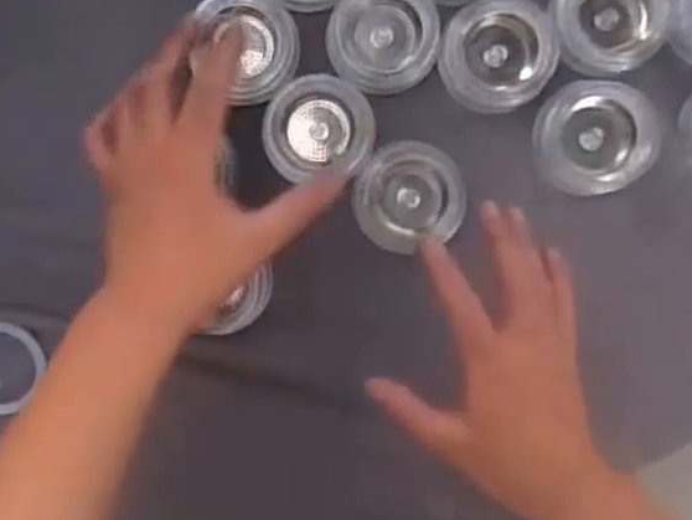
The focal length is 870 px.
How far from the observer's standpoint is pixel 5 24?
53.0cm

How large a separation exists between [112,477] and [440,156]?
0.830ft

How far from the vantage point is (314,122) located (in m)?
0.498

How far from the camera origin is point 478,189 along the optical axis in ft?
1.708

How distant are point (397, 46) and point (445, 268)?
151 millimetres

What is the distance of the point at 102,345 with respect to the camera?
1.259 feet

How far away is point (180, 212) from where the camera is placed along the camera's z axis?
0.393m

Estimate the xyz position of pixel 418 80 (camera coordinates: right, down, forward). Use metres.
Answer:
(0.041, -0.106, 0.508)

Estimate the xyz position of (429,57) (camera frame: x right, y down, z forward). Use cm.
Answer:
(4.8, -11.8, 50.4)

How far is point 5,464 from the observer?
355 mm

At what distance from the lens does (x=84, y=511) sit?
0.363 meters

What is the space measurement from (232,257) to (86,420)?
9.7 centimetres

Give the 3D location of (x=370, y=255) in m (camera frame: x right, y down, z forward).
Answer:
(0.013, -0.004, 0.520)

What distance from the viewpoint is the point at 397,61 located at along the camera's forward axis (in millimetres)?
505

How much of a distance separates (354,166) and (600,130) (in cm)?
14.3

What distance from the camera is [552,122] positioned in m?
0.508
